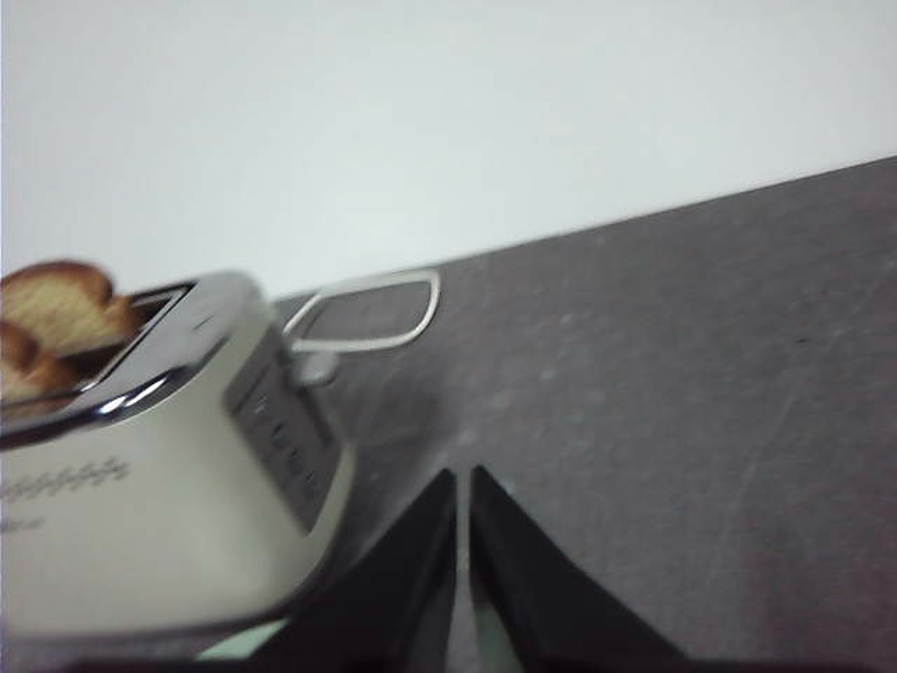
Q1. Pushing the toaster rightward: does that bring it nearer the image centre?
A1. yes

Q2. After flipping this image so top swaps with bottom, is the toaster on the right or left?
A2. left

